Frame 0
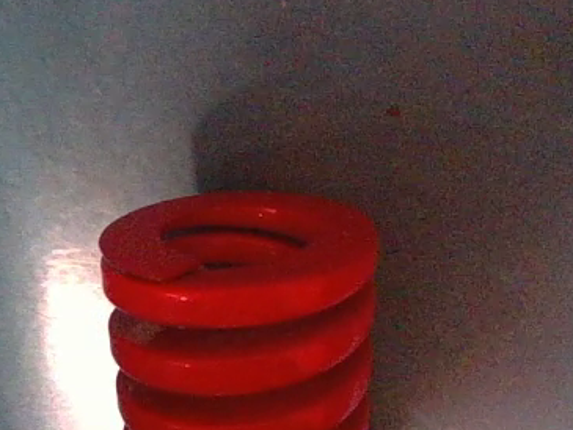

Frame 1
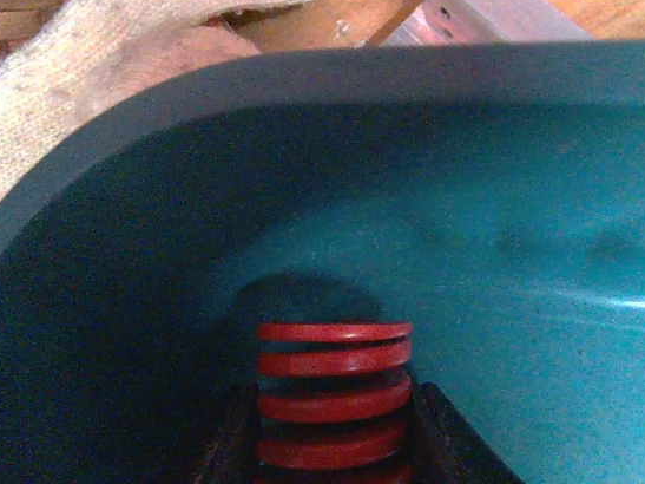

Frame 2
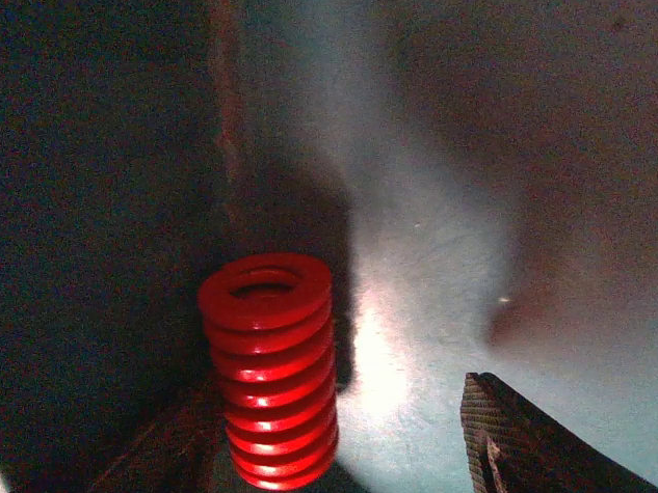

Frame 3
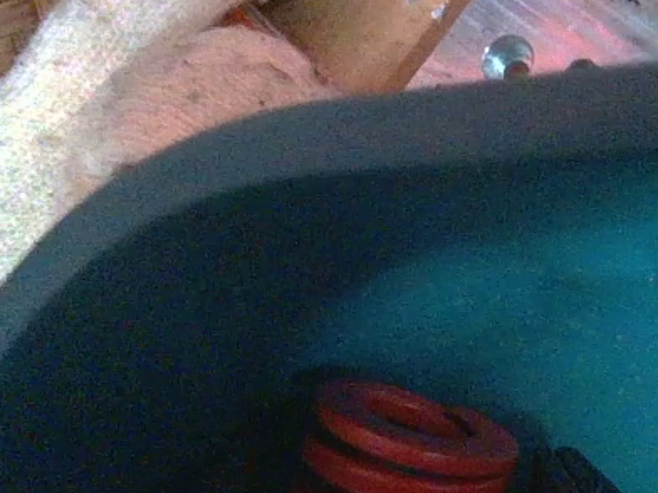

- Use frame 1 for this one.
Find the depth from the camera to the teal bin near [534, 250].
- 0.081 m
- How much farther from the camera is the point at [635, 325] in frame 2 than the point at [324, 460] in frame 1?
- 0.020 m
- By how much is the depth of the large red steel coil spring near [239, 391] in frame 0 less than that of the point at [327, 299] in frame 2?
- 0.033 m
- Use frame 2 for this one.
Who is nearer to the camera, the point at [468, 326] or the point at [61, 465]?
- The point at [61, 465]
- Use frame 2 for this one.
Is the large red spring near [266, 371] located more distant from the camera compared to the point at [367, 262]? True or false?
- False
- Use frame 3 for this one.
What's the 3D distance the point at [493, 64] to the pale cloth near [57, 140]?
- 0.072 m
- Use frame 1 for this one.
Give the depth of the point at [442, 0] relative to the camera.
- 0.090 m
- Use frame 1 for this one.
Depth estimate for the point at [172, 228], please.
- 0.066 m
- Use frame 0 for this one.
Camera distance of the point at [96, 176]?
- 0.088 m
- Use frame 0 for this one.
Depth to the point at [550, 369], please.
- 0.096 m
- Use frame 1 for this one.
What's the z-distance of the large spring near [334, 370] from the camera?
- 0.077 m
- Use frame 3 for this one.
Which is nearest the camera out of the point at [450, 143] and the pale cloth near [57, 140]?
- The point at [450, 143]
